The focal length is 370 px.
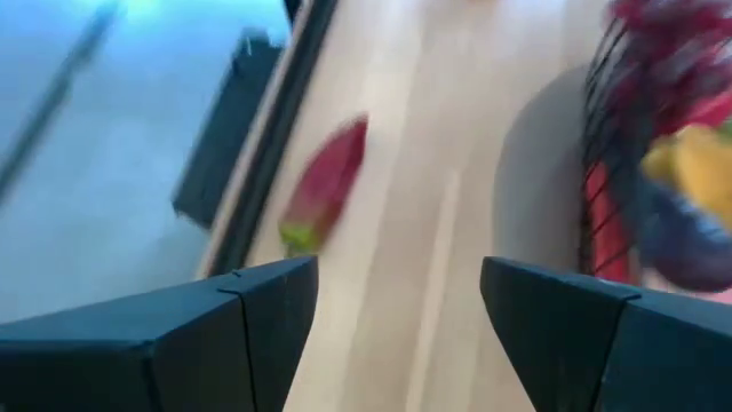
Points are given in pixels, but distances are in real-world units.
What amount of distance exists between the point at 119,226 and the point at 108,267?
137mm

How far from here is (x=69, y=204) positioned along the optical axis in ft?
4.100

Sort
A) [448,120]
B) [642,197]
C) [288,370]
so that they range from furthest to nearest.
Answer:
[448,120] > [642,197] > [288,370]

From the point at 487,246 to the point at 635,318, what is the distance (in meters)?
0.253

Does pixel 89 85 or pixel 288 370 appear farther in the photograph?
pixel 89 85

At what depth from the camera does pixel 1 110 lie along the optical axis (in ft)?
4.611

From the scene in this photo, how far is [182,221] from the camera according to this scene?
1.204 m

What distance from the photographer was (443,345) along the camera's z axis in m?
0.279

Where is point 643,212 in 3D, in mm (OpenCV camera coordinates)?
(165, 2, 221)

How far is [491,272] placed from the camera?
0.106 m

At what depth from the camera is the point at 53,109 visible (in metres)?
1.402

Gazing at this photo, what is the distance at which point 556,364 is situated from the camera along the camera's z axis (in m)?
0.080

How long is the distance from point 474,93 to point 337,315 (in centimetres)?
24.8

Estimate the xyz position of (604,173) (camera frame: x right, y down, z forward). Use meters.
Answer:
(0.189, -0.029, 0.295)

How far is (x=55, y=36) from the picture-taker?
1546 millimetres

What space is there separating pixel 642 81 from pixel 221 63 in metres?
1.538

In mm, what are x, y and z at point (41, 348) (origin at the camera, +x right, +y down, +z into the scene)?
(-34, 14, 38)

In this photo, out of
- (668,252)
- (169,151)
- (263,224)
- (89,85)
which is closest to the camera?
(668,252)

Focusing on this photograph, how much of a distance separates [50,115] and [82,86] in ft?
0.518

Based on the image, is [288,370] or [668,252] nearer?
[288,370]

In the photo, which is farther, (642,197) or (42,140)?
(42,140)

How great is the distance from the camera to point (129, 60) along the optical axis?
148.4 cm

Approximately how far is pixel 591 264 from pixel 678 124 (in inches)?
4.73
